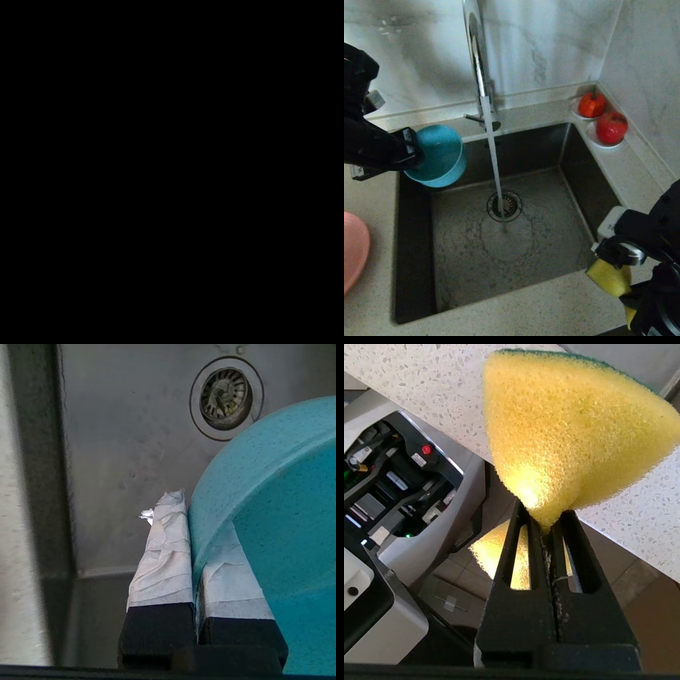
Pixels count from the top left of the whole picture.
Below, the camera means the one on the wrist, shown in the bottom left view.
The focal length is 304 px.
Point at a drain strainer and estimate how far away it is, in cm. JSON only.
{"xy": [225, 393], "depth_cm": 45.3}
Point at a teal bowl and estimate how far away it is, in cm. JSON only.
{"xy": [325, 531], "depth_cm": 17.5}
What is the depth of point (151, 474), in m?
0.462
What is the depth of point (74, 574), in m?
0.467
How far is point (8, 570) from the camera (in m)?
0.230
